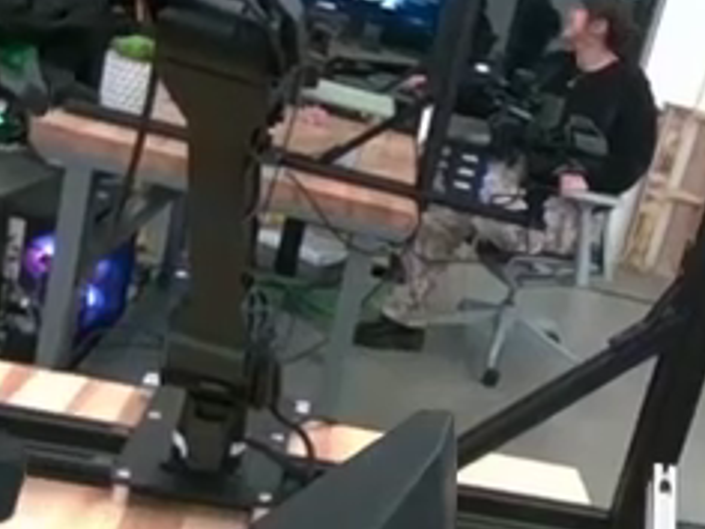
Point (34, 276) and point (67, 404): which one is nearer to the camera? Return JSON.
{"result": "point (67, 404)"}
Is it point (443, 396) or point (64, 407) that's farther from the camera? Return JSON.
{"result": "point (443, 396)"}
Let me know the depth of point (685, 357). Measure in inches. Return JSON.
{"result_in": 30.4}
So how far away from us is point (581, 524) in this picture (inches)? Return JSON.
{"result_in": 34.6}
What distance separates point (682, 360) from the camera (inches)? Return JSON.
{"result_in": 30.5}
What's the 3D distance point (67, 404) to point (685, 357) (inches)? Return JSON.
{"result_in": 21.6}
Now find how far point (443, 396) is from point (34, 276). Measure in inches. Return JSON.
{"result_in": 46.5}
